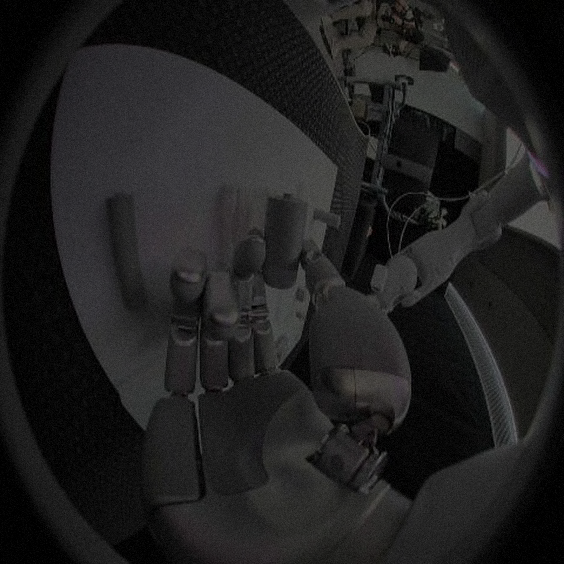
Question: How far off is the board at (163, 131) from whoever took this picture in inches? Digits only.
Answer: 2.3

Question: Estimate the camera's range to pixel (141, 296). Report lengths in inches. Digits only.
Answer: 3.1

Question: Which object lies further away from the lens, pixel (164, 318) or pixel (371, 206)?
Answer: pixel (371, 206)

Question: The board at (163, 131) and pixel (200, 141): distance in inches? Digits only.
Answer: 1.0

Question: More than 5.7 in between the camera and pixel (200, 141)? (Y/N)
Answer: N

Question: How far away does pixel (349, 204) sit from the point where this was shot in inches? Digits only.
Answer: 18.2

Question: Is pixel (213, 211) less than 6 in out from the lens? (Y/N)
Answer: Y

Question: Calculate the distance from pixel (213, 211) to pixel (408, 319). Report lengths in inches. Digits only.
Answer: 84.2

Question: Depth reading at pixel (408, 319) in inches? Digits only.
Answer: 58.1

